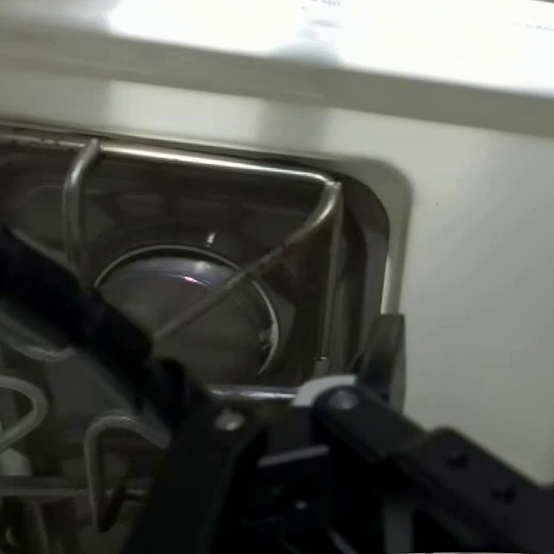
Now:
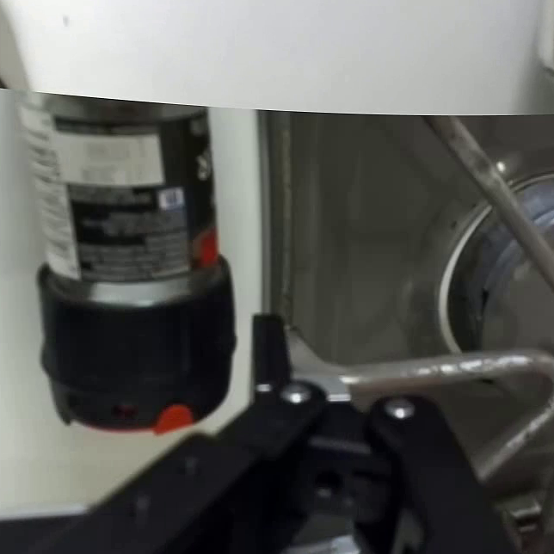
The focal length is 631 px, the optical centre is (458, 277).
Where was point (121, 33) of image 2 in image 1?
[456, 214]
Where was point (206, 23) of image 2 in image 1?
[496, 215]
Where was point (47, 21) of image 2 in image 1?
[426, 205]
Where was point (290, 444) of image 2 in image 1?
on the gripper
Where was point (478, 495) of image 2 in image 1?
on the gripper
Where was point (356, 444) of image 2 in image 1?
on the gripper
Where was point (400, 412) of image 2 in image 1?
on the gripper
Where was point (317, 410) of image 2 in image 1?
on the gripper
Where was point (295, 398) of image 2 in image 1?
on the gripper
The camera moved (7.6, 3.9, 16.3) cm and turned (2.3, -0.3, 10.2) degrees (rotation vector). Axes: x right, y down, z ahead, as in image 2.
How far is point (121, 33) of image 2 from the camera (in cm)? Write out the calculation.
Same point in image 1: (456, 214)
Lens distortion: small
Corrected for the turn = (456, 214) rotated by (-2.3, 0.3, -10.2) degrees = (450, 240)
Disparity in x = 450 - 121 = 329 px
Pixels from centre = 450 - 458 = -8 px
Depth = (focal length * move right - pixels from centre * move ahead) / disparity = (631 * 7.6 - (-8) * 16.3) / 329 = (4795.6 - (-130.4)) / 329 = 4926 / 329 = 15.0 cm
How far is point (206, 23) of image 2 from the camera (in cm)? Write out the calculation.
Same point in image 1: (496, 215)
Lens distortion: small
Corrected for the turn = (496, 215) rotated by (-2.3, 0.3, -10.2) degrees = (490, 234)
Disparity in x = 490 - 206 = 284 px
Pixels from centre = 490 - 458 = 32 px
Depth = (focal length * move right - pixels from centre * move ahead) / disparity = (631 * 7.6 - 32 * 16.3) / 284 = (4795.6 - 521.6) / 284 = 4274 / 284 = 15.0 cm
